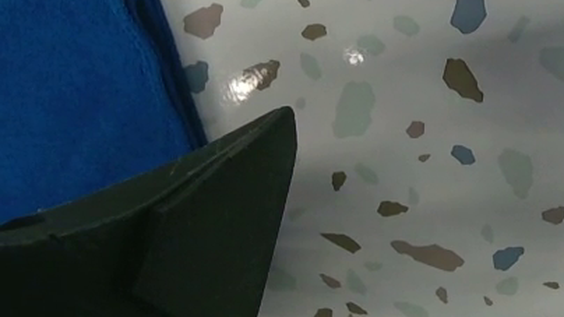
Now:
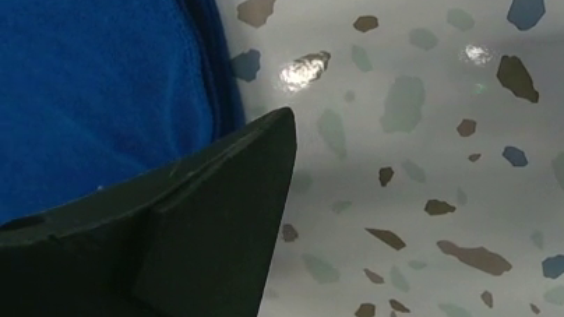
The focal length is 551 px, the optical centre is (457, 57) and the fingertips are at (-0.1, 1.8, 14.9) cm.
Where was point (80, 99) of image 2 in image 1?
[21, 116]
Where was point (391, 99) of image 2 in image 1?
[342, 105]
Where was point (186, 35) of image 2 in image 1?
[142, 46]
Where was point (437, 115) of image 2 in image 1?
[387, 118]
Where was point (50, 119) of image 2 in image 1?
out of view
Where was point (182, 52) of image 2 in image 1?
[137, 63]
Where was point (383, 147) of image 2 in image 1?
[335, 152]
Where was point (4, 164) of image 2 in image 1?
out of view
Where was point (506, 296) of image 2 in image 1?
[459, 291]
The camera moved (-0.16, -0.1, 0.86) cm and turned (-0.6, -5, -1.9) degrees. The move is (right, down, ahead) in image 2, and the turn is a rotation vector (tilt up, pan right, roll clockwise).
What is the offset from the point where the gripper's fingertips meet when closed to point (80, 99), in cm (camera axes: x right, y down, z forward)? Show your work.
Match in image 1: (21, 116)
Lens distortion: too large to triangulate
Depth ≈ 25.0 cm
Right of the camera ≈ -17.4 cm
Down from the camera ≈ 1.9 cm
Offset = (right, down, depth) − fingertips = (-17.4, 1.9, 25.0) − (-0.1, 1.8, 14.9) = (-17.3, 0.1, 10.1) cm
Between the fingers? no
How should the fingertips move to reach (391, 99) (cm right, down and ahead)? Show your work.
Match in image 1: (342, 105)
Lens distortion: small
Without the rotation = (342, 105) rotated by (0.6, 5, 1.9) degrees = (390, 96)
Parallax in y = 96 − 99 = -3 px, too small to triangulate
Depth ≈ 21.2 cm
Right of the camera = (x − centre x) × depth ÷ focal length = (391 − 457) × 21.2 ÷ 551 = -2.5 cm
Down from the camera = (y − centre y) × depth ÷ focal length = (99 − 57) × 21.2 ÷ 551 = 1.6 cm
Offset = (right, down, depth) − fingertips = (-2.5, 1.6, 21.2) − (-0.1, 1.8, 14.9) = (-2.4, -0.2, 6.3) cm
Between the fingers? no
